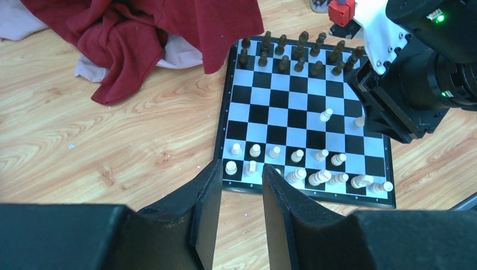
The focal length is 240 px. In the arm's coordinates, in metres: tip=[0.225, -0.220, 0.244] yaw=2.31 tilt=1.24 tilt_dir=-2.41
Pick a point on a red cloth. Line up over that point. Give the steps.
Red cloth: at (116, 30)
Spot straight below the gripper: (235, 205)
Offset right in the picture ~ -0.179 m
Offset up in the picture ~ 0.224 m
Picture right, in the arm's axes = (cos(yaw), sin(yaw)) = (cos(2.31), sin(2.31)) = (-0.674, 0.739)
Picture up, in the arm's axes = (-sin(yaw), cos(yaw)) = (-0.739, -0.674)
Move = offset right * picture right + offset up * picture up = -0.179 * (-0.674, 0.739) + 0.224 * (-0.739, -0.674) = (-0.045, -0.283) m
New position = tip + move = (0.225, -0.220) + (-0.045, -0.283) = (0.180, -0.503) m
Length of the move = sqrt((-0.045)**2 + (-0.283)**2) = 0.287 m
Lined up before moving (within 0.02 m)? 0.287 >= 0.02, so no
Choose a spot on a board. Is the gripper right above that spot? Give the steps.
Board: at (275, 100)
Spot straight below the gripper: (235, 205)
Offset right in the picture ~ 0.060 m
Offset up in the picture ~ 0.167 m
Picture right, in the arm's axes = (cos(yaw), sin(yaw)) = (cos(2.31), sin(2.31)) = (-0.674, 0.739)
Picture up, in the arm's axes = (-sin(yaw), cos(yaw)) = (-0.739, -0.674)
Move = offset right * picture right + offset up * picture up = 0.060 * (-0.674, 0.739) + 0.167 * (-0.739, -0.674) = (-0.164, -0.068) m
New position = tip + move = (0.225, -0.220) + (-0.164, -0.068) = (0.061, -0.288) m
Length of the move = sqrt((-0.164)**2 + (-0.068)**2) = 0.178 m
Lined up (within 0.02 m)? 0.178 >= 0.02, so no
